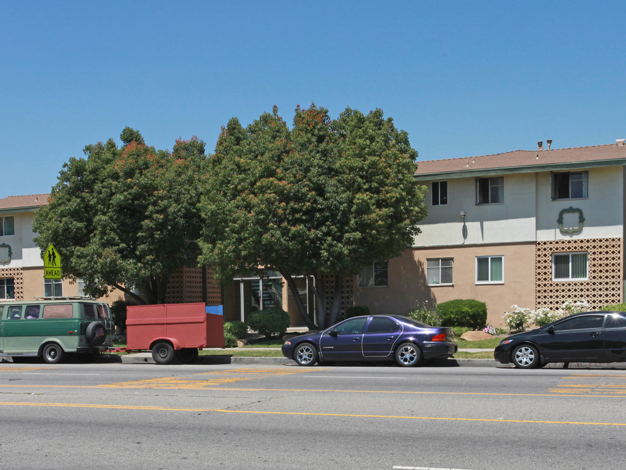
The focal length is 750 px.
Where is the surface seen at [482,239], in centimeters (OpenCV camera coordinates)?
(643, 19, 2848)

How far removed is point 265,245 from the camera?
81.9ft

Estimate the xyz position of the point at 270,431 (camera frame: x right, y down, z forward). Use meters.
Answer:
(-0.53, 2.43, 9.29)

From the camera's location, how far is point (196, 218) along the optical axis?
2986 cm

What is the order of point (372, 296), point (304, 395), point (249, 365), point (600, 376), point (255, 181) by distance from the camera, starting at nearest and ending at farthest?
point (304, 395), point (600, 376), point (249, 365), point (255, 181), point (372, 296)

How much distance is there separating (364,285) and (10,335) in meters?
14.0

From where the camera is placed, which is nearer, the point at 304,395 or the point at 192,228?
the point at 304,395

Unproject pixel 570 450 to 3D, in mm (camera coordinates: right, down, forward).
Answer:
(2670, 2231, 7759)

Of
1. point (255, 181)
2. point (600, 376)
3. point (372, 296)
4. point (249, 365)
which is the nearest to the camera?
point (600, 376)

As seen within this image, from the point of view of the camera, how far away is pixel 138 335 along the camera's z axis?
20691 mm

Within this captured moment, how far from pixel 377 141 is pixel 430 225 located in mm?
4786

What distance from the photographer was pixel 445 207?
2918 cm

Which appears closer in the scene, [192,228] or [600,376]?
[600,376]

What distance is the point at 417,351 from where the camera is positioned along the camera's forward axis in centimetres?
1818

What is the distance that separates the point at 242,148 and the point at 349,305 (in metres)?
8.14

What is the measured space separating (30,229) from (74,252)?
895 centimetres

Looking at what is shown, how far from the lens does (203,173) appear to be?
30.6 meters

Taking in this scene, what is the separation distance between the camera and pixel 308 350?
19.3 meters

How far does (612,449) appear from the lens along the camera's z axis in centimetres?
777

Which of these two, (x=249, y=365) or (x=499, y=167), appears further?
(x=499, y=167)

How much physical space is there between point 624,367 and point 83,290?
75.3 feet

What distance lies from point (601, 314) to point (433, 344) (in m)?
3.88

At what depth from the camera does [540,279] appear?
2756 centimetres
